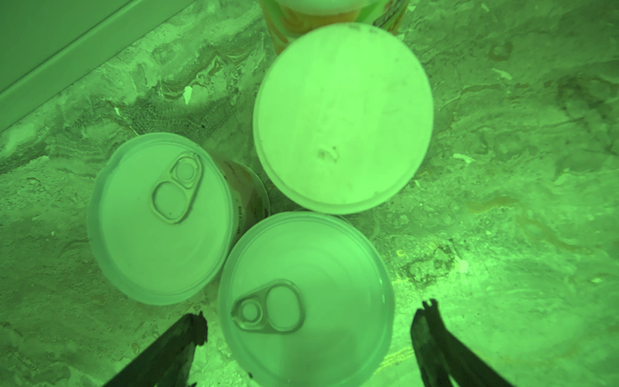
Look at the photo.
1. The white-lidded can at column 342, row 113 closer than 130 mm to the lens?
yes
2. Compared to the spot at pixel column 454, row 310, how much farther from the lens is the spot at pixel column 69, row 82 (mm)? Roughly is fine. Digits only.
36
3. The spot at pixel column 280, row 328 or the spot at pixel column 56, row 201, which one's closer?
spot at pixel column 280, row 328
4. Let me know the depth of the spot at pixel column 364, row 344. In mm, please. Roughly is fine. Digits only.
91
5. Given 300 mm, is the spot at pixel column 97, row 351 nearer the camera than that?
yes
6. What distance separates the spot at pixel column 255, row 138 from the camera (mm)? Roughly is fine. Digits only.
85
